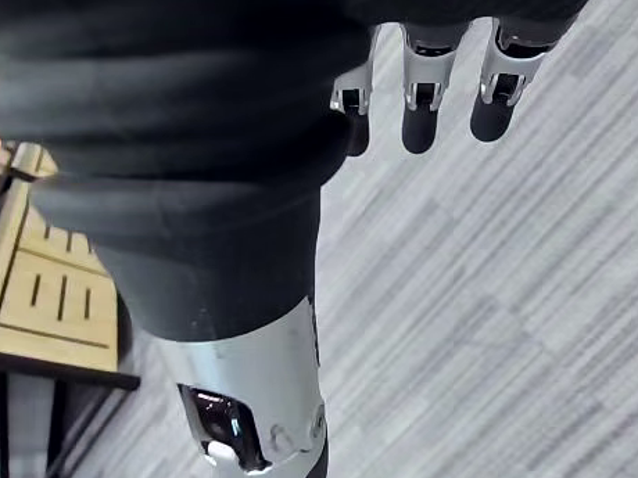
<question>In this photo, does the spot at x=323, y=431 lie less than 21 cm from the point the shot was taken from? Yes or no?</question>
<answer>yes</answer>
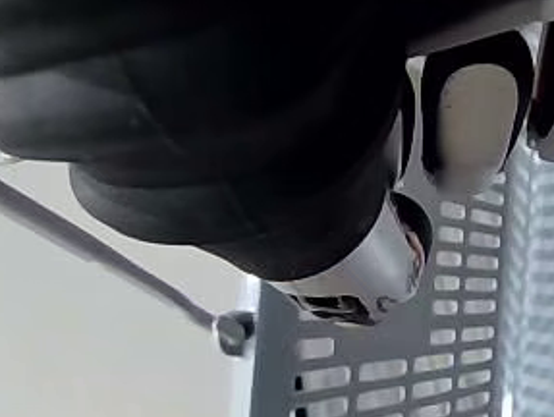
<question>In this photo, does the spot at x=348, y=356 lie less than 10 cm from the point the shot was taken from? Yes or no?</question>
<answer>no</answer>
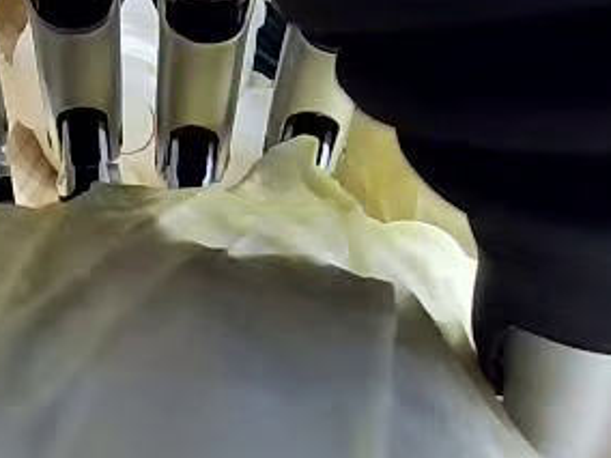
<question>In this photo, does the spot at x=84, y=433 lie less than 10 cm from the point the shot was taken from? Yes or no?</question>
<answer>yes</answer>
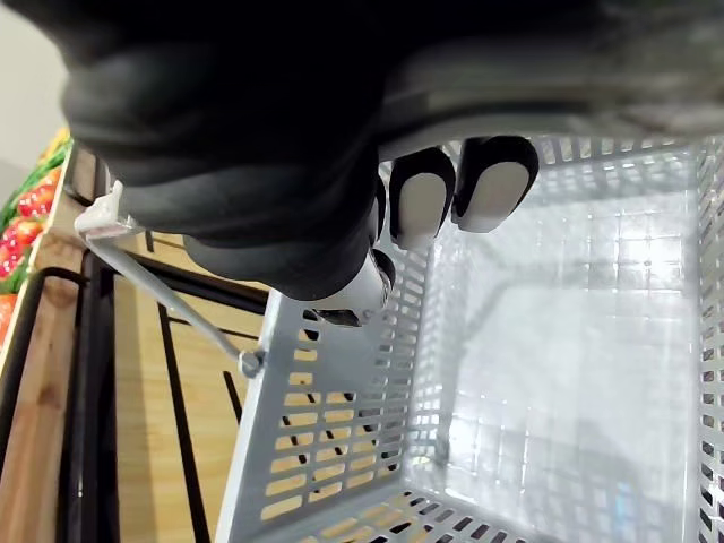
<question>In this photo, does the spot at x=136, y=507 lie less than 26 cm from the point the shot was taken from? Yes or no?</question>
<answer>no</answer>
